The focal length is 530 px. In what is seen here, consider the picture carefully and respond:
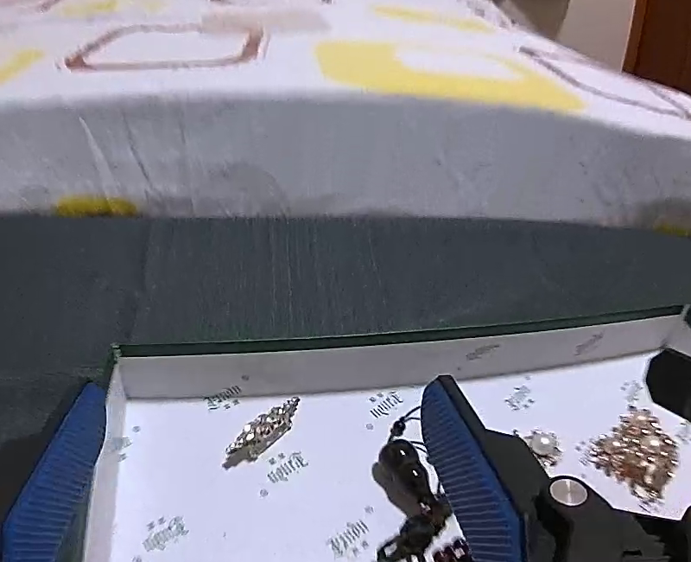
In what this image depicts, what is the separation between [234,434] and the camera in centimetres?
22.9

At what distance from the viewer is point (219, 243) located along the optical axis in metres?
0.381

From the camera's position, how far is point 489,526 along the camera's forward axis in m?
0.082

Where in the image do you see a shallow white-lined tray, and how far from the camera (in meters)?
(351, 363), 0.248 meters

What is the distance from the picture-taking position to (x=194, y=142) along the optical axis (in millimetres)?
407

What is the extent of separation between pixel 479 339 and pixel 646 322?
119 millimetres

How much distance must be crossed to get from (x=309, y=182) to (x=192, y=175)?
0.096 m

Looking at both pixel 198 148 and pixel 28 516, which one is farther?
pixel 198 148

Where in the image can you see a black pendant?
(399, 467)

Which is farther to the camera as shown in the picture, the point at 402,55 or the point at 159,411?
the point at 402,55

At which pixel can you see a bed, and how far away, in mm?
(179,108), 399 mm

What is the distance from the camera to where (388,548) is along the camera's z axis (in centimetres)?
19.2

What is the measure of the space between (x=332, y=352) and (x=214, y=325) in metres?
0.100

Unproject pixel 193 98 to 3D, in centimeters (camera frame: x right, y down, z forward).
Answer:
(-12.0, -14.8, 40.0)

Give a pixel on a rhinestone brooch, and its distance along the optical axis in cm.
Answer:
[263, 430], 23.3 cm

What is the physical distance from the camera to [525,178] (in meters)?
0.448

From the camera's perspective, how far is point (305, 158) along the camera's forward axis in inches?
16.56

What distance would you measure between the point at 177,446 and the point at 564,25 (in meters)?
2.098

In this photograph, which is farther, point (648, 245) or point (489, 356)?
point (648, 245)

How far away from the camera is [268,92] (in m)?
0.408

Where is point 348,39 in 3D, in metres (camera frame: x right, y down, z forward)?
(0.010, -0.287, 0.592)
